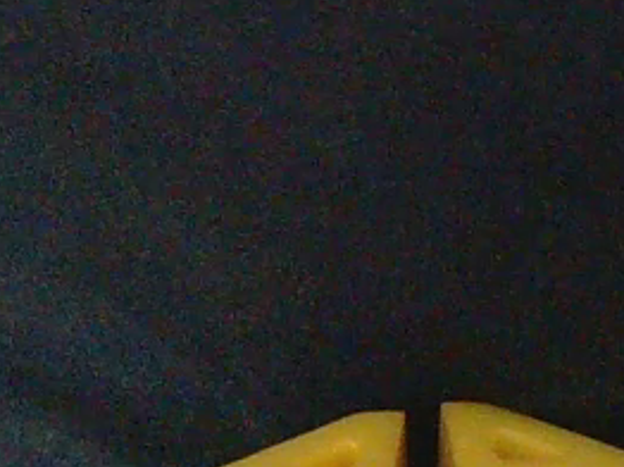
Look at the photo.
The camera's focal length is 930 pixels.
Need depth of pixel (337, 86) from the camera. No need to be exact. Tell me briefly.
Answer:
Close to 4 inches.
Need depth of pixel (601, 308) from the camera. No need to be exact. Tell me briefly.
Answer:
Close to 4 inches.
Need depth of pixel (1, 182) from the camera. No need to be exact. Tell me briefly.
Answer:
Close to 4 inches.
Need depth of pixel (5, 434) from the camera. No need to be exact. Tell me briefly.
Answer:
Close to 4 inches.
Need depth of pixel (275, 201) from the camera. No need to be exact. Tell me briefly.
Answer:
Close to 4 inches.
Need depth of pixel (560, 234) from the camera. No need to be exact. Tell me briefly.
Answer:
Close to 4 inches.
How far does pixel (403, 222) lie from the point of view of this shot? No need to be exact. Tell me briefly.
Answer:
It's 4 inches away.
